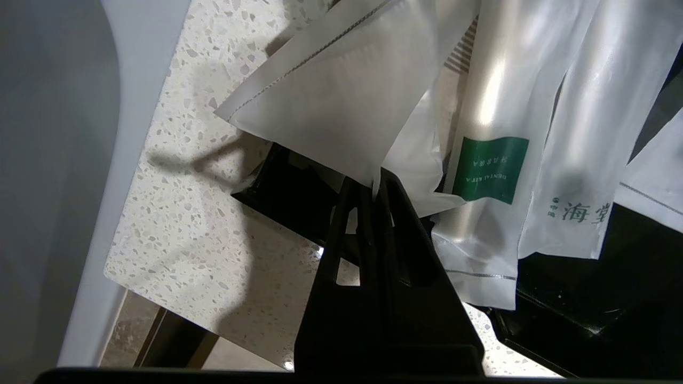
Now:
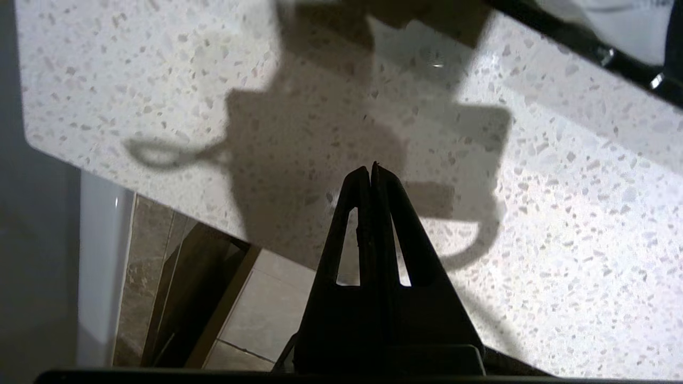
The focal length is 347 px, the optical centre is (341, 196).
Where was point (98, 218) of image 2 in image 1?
[99, 280]
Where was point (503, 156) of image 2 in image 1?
hidden
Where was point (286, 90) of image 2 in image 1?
[302, 269]
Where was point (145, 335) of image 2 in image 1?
out of view
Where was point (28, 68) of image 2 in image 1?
[121, 234]
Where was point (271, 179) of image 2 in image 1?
[283, 318]
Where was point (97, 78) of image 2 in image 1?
[169, 245]
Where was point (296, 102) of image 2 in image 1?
[308, 276]
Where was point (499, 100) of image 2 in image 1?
hidden
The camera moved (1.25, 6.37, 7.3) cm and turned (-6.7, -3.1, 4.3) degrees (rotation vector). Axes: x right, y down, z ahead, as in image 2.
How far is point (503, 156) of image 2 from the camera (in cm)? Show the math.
In image 1: hidden, so can't triangulate
Estimated depth ≈ 14.2 cm
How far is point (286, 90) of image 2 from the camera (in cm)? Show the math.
In image 1: (302, 269)
Lens distortion: small
With the camera's turn undone = (302, 269) rotated by (6.7, 3.1, -4.3) degrees = (325, 229)
Parallax in y = 229 - 90 = 139 px
Pixels from centre = 229 - 196 = 33 px
Depth = (focal length · move down - pixels from centre · move ahead) / parallax = (347 · 6.37 - 33 · 7.3) / 139 = (2210.39 - 240.9) / 139 = 1969.49 / 139 = 14.2 cm
